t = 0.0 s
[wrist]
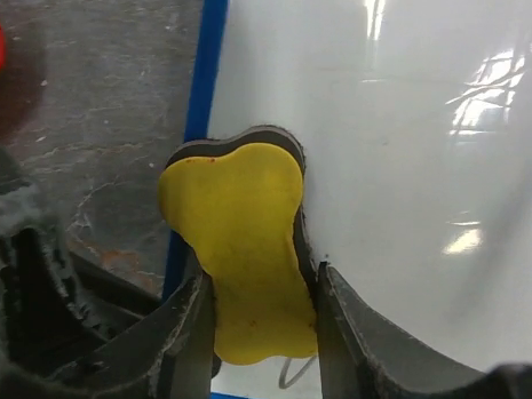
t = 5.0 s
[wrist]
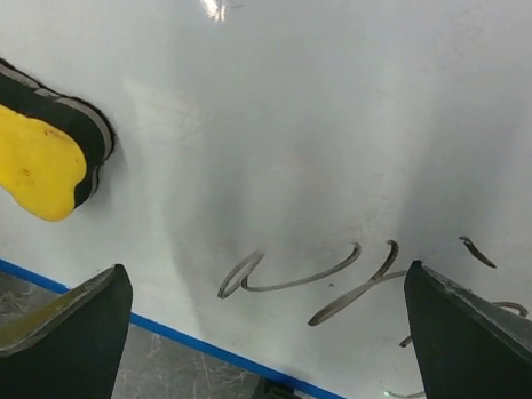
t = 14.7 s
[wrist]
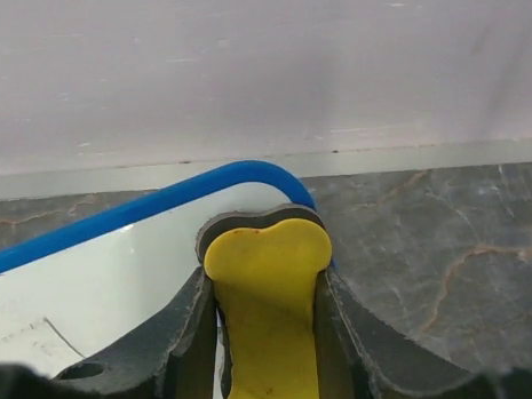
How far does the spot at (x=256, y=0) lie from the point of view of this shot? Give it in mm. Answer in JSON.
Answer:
{"answer_mm": 244}
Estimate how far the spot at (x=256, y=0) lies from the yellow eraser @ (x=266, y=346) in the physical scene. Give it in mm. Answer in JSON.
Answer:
{"answer_mm": 175}
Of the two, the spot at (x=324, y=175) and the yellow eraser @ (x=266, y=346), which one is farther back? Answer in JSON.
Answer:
{"answer": "spot at (x=324, y=175)"}
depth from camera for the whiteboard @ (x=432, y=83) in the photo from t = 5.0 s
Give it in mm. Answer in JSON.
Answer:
{"answer_mm": 131}
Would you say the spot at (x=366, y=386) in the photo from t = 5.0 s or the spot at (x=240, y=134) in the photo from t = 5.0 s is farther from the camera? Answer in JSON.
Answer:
{"answer": "spot at (x=366, y=386) in the photo from t = 5.0 s"}
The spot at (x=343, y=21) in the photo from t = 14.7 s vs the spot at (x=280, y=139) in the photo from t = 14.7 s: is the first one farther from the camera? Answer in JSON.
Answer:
{"answer": false}
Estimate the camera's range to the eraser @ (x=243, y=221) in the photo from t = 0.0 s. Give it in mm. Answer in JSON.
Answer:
{"answer_mm": 128}
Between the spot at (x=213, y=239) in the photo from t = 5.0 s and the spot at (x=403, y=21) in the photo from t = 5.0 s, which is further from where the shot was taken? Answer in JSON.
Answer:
{"answer": "spot at (x=213, y=239) in the photo from t = 5.0 s"}
